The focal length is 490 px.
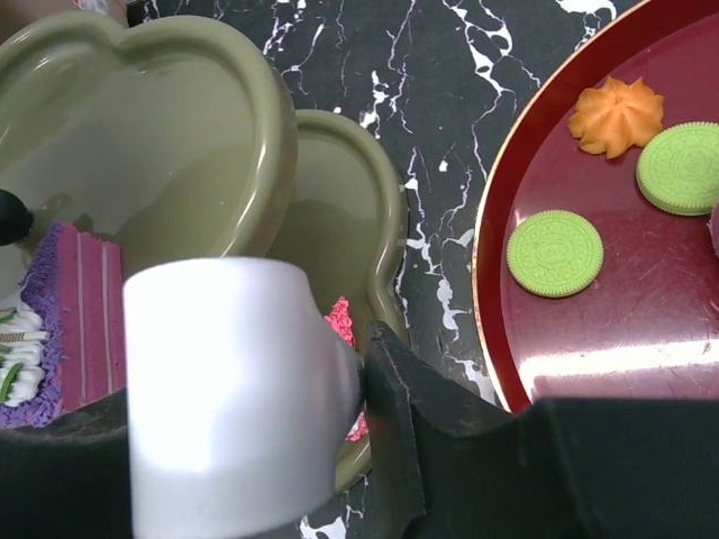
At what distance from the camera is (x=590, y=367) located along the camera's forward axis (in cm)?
23.4

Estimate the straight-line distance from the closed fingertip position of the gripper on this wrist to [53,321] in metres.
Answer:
0.082

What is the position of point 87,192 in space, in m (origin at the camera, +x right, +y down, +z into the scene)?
(-0.118, -0.033, 0.203)

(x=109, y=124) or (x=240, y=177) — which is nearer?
(x=240, y=177)

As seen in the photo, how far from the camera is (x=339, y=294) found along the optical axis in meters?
0.290

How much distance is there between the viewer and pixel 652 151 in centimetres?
24.2

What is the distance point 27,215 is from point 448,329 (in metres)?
0.208

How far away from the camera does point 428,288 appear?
10.93 inches

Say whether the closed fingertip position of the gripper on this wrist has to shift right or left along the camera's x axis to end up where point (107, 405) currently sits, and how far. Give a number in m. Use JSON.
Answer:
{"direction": "left", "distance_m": 0.025}

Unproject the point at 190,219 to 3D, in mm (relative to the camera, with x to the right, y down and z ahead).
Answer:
(-64, -19, 180)

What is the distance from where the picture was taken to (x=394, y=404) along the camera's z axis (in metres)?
0.085

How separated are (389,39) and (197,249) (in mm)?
234

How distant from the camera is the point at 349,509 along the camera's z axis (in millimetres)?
261

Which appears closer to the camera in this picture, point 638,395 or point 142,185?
point 142,185

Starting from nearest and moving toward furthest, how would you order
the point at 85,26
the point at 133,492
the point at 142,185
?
the point at 133,492 < the point at 142,185 < the point at 85,26

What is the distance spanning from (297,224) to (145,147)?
12.6 cm

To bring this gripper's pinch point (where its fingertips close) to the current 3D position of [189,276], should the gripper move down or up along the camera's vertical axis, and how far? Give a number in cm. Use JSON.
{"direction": "up", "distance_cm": 1.8}

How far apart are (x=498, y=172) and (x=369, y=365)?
0.552 ft

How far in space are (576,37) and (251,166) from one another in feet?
0.726

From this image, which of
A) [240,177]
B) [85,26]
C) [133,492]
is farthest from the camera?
[85,26]

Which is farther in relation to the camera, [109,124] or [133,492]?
[109,124]

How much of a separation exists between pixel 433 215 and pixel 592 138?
0.090 meters

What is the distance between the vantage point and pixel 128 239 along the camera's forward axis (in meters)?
0.190

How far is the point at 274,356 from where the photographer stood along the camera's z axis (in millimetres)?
78

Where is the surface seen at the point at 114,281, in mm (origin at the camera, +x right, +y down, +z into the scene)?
(-94, 4, 179)

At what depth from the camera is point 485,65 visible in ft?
0.989

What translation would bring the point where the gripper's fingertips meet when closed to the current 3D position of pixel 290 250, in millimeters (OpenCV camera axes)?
(-27, -31, 164)
